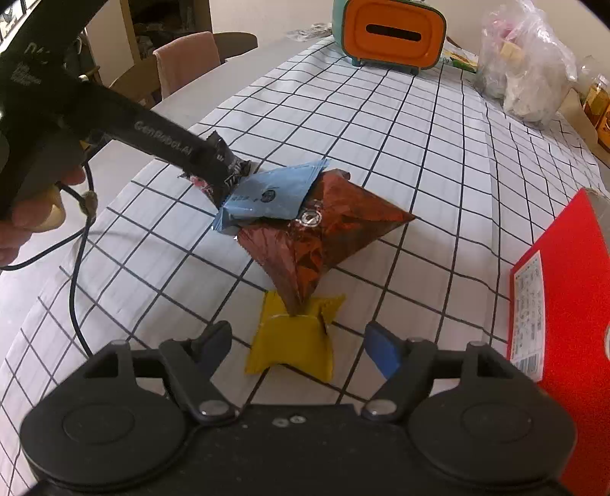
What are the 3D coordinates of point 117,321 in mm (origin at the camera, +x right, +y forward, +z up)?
(-135, 176, -45)

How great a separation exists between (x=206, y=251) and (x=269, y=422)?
0.17 metres

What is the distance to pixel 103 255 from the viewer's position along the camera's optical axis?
206mm

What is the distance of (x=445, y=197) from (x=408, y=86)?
0.885 ft

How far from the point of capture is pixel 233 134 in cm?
29.1

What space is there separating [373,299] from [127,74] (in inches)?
23.70

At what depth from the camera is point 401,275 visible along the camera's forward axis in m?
0.20

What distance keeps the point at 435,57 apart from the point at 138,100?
23.22 inches

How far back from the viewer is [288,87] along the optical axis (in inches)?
14.06

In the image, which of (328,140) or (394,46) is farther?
(394,46)

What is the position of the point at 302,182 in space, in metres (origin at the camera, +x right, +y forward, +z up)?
(0.002, 0.185, 0.052)

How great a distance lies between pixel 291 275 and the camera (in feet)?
0.54

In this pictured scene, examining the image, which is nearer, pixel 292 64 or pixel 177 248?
pixel 177 248

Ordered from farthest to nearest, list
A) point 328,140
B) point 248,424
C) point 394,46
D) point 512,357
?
point 394,46 → point 328,140 → point 512,357 → point 248,424

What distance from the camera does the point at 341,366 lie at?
0.17m

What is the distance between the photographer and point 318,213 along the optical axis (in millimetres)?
166

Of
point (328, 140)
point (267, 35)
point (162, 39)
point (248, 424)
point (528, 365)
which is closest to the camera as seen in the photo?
point (248, 424)

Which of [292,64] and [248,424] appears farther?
[292,64]

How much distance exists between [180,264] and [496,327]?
0.25m

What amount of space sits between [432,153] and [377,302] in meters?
0.20

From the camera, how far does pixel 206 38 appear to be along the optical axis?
48.3cm

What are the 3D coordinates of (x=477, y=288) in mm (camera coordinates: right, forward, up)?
(140, 193, -22)

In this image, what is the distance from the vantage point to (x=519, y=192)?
260mm
